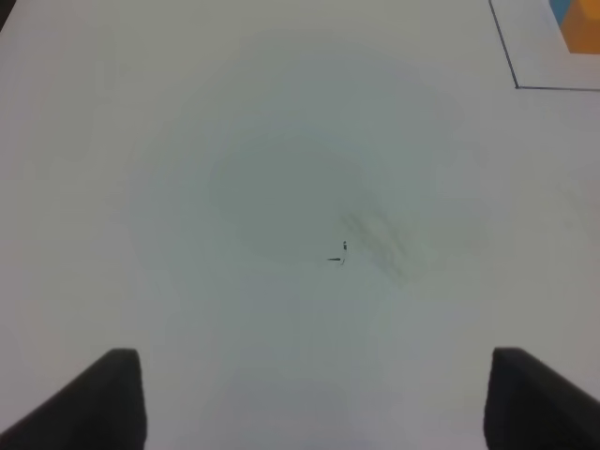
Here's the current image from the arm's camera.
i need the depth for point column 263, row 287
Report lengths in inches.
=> 15.3
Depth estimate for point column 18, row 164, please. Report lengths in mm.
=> 444
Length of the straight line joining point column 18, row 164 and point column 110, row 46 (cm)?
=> 14.5
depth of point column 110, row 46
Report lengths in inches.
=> 20.5
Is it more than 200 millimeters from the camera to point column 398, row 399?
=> yes
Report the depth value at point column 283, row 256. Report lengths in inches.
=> 15.9
